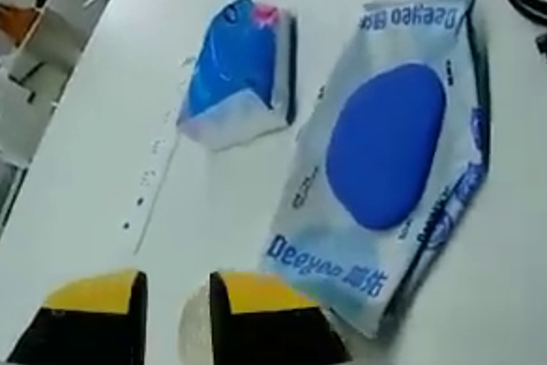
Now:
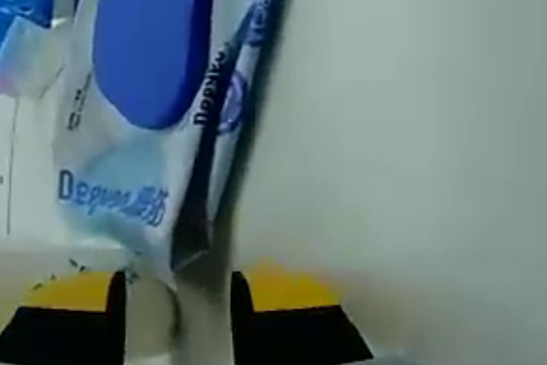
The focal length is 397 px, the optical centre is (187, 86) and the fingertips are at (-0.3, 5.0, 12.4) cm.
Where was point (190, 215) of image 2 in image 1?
[397, 295]
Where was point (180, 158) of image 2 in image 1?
[400, 257]
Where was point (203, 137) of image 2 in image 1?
[419, 249]
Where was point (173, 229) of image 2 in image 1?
[387, 302]
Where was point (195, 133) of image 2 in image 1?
[415, 246]
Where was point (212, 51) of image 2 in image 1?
[429, 192]
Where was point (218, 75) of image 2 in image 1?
[436, 213]
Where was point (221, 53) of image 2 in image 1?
[442, 200]
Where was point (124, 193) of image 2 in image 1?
[335, 266]
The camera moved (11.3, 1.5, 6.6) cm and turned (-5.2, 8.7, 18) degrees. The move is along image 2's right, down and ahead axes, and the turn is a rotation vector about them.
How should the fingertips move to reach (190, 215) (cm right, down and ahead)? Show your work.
Same point in image 1: (397, 295)
Lens distortion: too large to triangulate
Estimated depth ≈ 14.1 cm
Right of the camera = (x − centre x) × depth ÷ focal length = (190 − 187) × 14.1 ÷ 397 = 0.1 cm
Down from the camera = (y − centre y) × depth ÷ focal length = (215 − 86) × 14.1 ÷ 397 = 4.6 cm
Offset = (right, down, depth) − fingertips = (0.1, 4.6, 14.1) − (-0.3, 5.0, 12.4) = (0.4, -0.4, 1.7) cm
Between the fingers? no
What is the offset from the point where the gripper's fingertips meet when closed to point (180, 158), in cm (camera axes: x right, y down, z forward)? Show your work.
Same point in image 1: (400, 257)
Lens distortion: too large to triangulate
Estimated depth ≈ 14.2 cm
Right of the camera = (x − centre x) × depth ÷ focal length = (180 − 187) × 14.2 ÷ 397 = -0.3 cm
Down from the camera = (y − centre y) × depth ÷ focal length = (158 − 86) × 14.2 ÷ 397 = 2.6 cm
Offset = (right, down, depth) − fingertips = (-0.3, 2.6, 14.2) − (-0.3, 5.0, 12.4) = (0.0, -2.4, 1.8) cm
Between the fingers? no
